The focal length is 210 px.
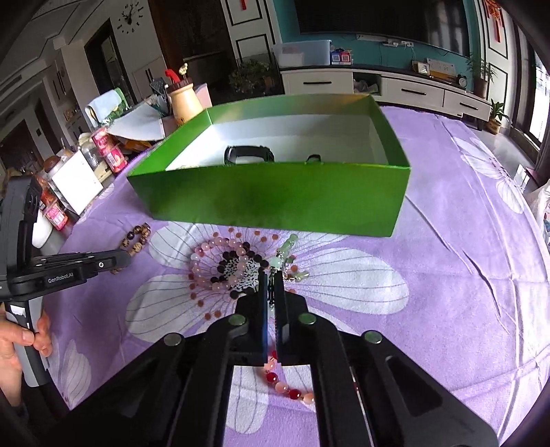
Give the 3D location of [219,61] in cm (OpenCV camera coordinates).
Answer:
(-89.4, -279.0, 277.8)

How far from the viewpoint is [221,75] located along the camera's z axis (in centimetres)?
293.9

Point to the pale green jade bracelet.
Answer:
(287, 261)

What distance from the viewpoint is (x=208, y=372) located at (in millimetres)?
50

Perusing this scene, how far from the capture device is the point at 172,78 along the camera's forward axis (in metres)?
0.349

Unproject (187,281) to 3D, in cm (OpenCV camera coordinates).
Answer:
(-7.7, 5.3, 17.8)

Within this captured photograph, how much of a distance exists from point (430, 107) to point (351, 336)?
6.689 ft

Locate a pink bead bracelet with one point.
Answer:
(210, 265)

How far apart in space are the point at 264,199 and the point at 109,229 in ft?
0.868

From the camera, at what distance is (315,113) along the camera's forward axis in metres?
0.287

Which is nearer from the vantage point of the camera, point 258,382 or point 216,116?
point 258,382

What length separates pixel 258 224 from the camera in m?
0.200

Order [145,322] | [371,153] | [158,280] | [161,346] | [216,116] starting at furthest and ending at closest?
[216,116] > [371,153] > [158,280] > [145,322] > [161,346]

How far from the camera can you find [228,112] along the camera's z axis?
32.0cm

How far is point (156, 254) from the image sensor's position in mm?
206

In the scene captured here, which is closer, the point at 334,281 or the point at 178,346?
the point at 178,346

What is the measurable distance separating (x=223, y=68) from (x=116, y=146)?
11.732 feet

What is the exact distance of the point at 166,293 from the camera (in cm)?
17.2

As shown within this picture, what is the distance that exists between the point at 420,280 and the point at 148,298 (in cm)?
24.1
